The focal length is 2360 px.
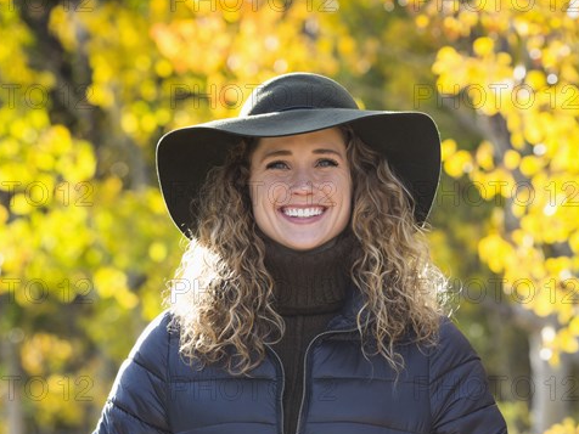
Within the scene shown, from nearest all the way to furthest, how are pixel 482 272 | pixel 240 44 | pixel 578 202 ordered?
1. pixel 578 202
2. pixel 240 44
3. pixel 482 272

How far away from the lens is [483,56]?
30.7 ft

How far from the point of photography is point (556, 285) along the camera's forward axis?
9.30 metres

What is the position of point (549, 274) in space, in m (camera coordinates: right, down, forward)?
(1.04, 0.23, 9.48)

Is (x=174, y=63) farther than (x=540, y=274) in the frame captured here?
Yes

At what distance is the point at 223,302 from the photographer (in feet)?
20.1

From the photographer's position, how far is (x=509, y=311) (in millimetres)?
14685

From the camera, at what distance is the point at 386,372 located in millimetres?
5725

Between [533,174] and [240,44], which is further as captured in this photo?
[240,44]

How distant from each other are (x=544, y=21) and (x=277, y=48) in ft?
18.5

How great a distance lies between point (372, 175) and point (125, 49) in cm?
1197

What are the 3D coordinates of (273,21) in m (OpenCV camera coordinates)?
(-0.10, -1.19, 14.34)

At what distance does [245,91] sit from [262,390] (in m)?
8.54

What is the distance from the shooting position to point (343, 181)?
605 centimetres

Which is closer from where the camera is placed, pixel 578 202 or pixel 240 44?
pixel 578 202

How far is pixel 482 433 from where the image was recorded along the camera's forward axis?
5.65 metres

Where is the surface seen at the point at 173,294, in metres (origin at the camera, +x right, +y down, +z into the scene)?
(-0.31, 0.21, 6.32)

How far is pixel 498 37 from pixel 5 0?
7.78 metres

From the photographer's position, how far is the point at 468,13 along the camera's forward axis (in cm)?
952

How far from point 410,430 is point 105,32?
1288 cm

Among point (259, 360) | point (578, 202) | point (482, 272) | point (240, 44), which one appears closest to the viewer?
point (259, 360)

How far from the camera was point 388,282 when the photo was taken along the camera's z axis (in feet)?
19.9

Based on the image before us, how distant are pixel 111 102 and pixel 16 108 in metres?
1.10
